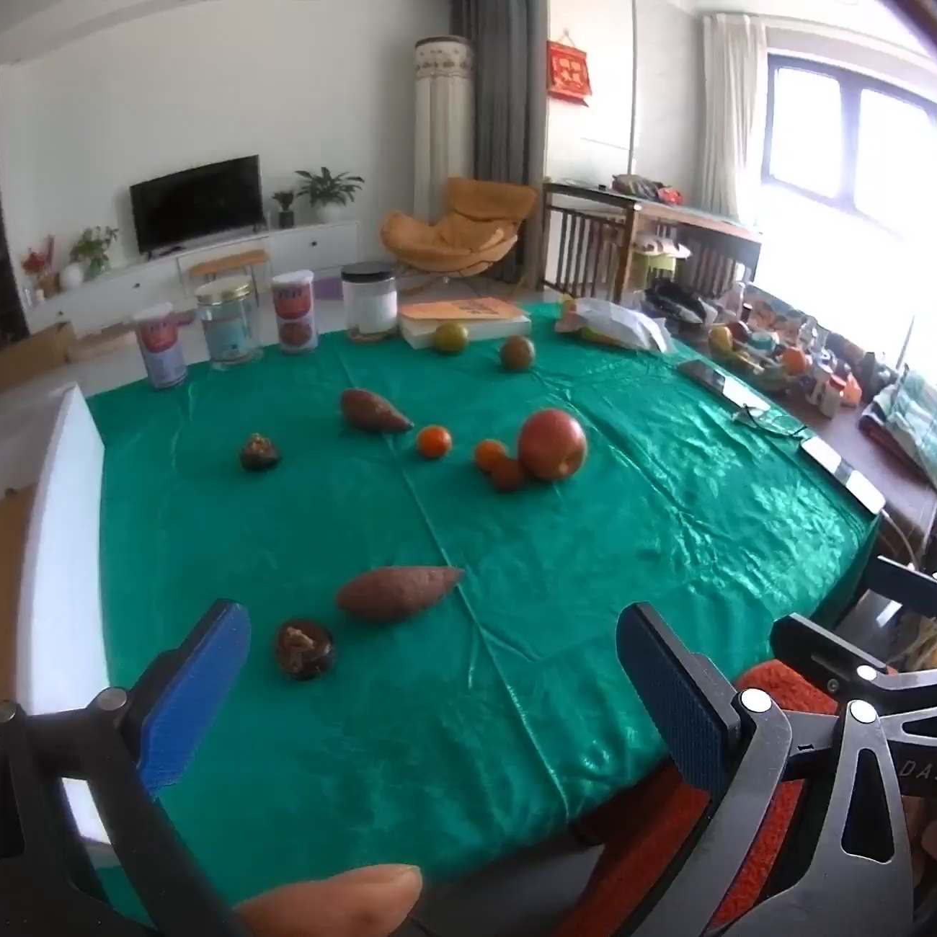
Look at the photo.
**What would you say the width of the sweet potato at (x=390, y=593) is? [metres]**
0.037

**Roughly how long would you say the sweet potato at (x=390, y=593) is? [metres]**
0.073

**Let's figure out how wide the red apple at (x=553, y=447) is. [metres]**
0.065

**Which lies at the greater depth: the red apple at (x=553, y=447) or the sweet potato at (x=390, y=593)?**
red apple

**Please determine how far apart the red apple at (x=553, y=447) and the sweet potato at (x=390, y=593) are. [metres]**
0.195

